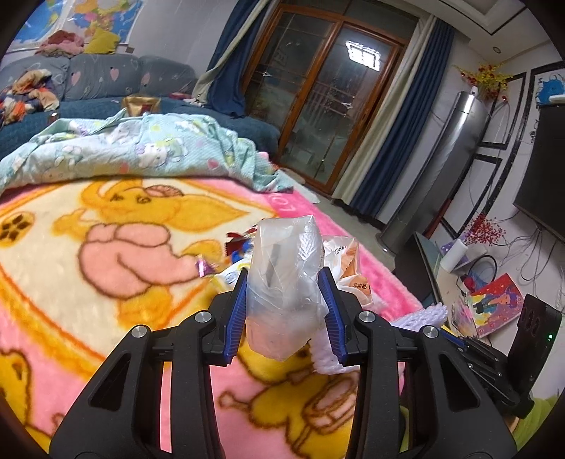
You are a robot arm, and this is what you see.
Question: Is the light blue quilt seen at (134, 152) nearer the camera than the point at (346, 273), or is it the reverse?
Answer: the point at (346, 273)

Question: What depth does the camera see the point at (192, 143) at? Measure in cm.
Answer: 45.5 centimeters

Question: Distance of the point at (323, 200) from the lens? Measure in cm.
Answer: 231.0 centimeters

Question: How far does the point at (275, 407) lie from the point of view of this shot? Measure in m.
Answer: 0.154 meters

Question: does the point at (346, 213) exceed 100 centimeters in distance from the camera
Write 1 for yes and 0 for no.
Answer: 1

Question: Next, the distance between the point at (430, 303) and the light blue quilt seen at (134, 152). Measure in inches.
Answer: 46.9 inches

